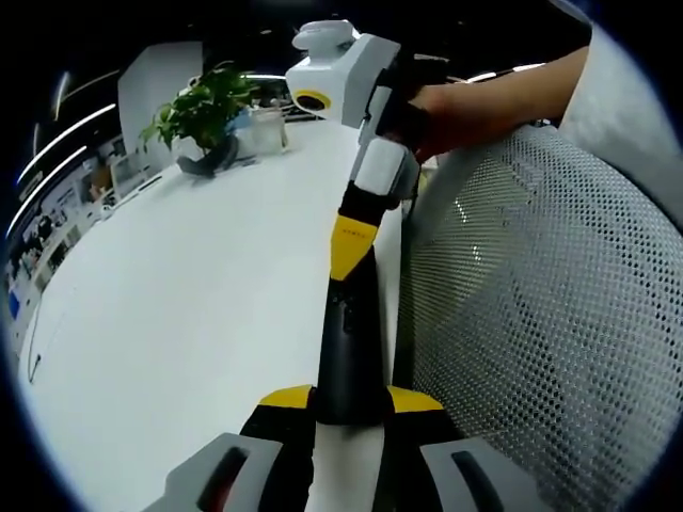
The spot at pixel [333, 434] has a depth from the camera of 104 mm.
Measured from the camera, the spot at pixel [212, 284] is 186 mm away.
The distance from the camera to the spot at pixel [300, 198] comes out to 305 mm.
The depth of the spot at pixel [298, 255] is 213 mm.
From the viewpoint of this photo, the spot at pixel [328, 374] is 118 mm away.
The camera is separated from the spot at pixel [238, 276] by 193 mm.
Measured from the camera, the spot at pixel [206, 233] is 252 mm away.
